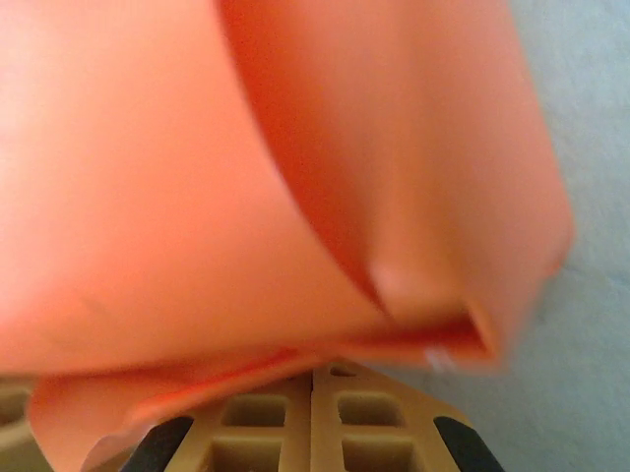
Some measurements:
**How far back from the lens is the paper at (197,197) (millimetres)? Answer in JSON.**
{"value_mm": 52}

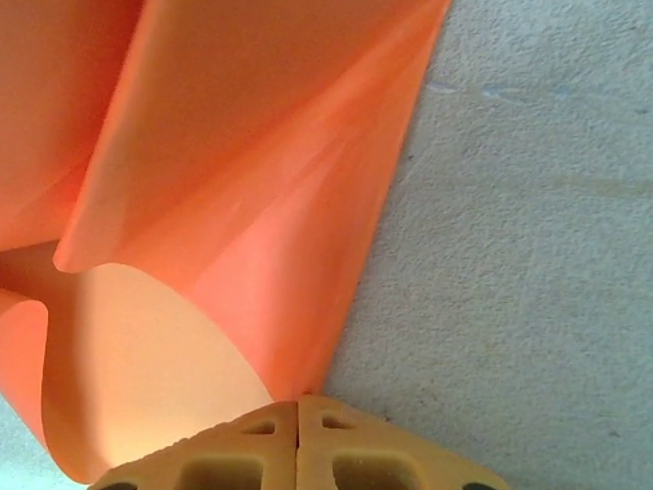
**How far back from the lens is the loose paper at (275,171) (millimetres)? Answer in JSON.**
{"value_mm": 84}

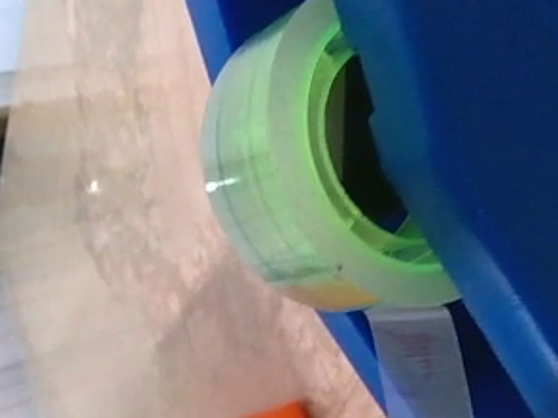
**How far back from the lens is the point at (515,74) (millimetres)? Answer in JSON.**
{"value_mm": 86}

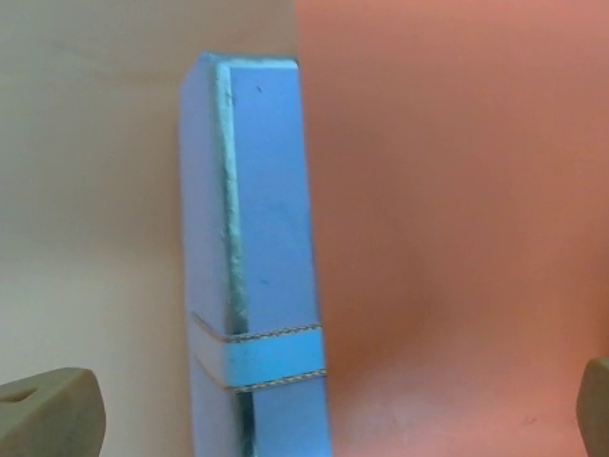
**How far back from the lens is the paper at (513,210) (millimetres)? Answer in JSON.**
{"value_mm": 118}

